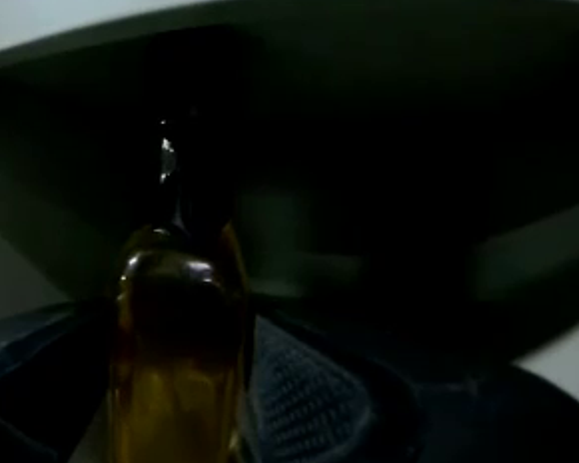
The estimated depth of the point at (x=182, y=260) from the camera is 8 cm.
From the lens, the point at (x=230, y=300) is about 9 cm away.
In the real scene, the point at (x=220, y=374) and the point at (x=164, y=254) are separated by 4 cm, point to point.
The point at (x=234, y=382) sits 10 cm from the camera.
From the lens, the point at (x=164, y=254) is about 8 cm away.
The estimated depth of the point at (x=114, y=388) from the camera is 9 cm.
